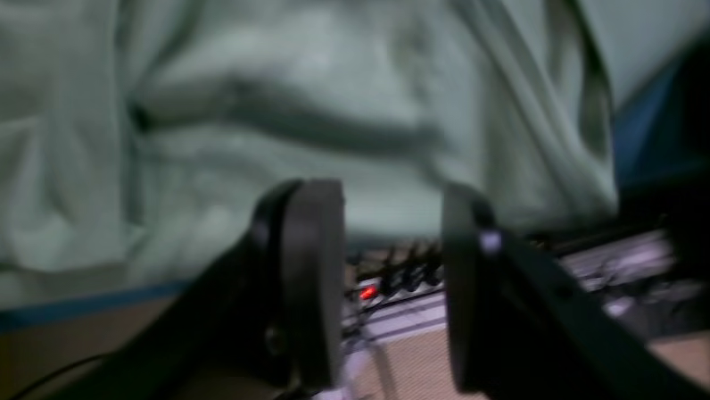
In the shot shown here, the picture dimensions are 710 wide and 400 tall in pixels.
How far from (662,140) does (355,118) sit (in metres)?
0.111

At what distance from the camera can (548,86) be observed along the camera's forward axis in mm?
168

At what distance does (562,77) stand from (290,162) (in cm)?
10.7

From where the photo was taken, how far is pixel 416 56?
183mm

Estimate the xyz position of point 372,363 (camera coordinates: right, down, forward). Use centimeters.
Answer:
(3.5, 31.6, 92.0)

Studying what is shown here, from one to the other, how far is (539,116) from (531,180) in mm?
22

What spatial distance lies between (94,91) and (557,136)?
175 mm

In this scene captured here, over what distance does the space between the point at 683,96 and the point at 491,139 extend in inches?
2.66

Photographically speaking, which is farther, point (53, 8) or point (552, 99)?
point (53, 8)

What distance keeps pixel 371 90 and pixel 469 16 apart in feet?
0.143

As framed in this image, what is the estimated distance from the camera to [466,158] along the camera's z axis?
181 mm

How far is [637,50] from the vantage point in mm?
170

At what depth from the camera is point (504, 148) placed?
0.175m

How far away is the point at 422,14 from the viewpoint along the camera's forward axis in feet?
0.596

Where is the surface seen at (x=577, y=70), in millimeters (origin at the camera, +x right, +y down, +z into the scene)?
(78, -45, 170)

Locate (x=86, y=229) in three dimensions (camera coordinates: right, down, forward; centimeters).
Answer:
(-10.7, 1.2, 20.2)

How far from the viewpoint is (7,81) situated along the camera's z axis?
0.790 ft

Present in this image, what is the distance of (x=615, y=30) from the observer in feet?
0.564

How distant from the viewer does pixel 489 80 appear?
17.7cm
